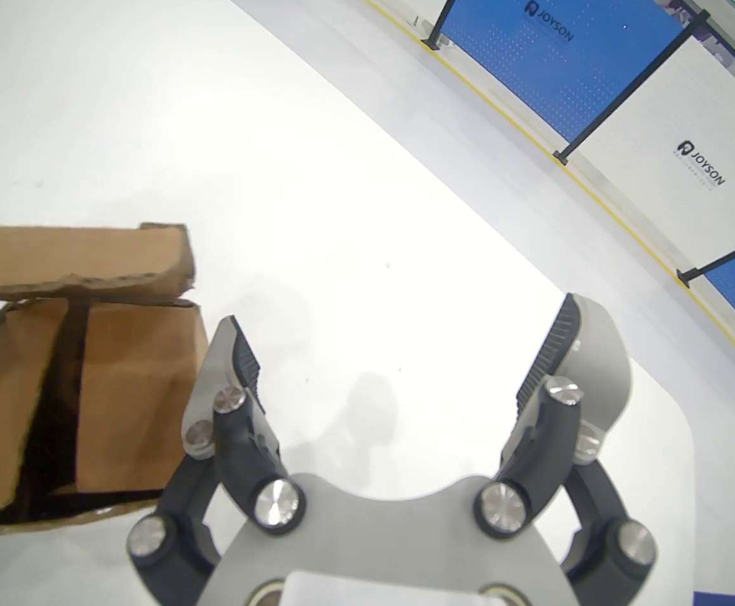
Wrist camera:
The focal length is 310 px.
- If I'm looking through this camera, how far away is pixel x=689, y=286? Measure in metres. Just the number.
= 2.36
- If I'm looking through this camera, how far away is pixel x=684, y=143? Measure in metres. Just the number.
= 1.86
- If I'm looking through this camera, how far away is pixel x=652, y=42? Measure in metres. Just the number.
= 1.65
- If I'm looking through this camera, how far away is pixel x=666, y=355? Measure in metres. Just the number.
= 1.75
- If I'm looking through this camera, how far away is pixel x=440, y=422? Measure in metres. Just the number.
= 0.25
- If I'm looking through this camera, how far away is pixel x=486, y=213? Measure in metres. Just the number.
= 1.66
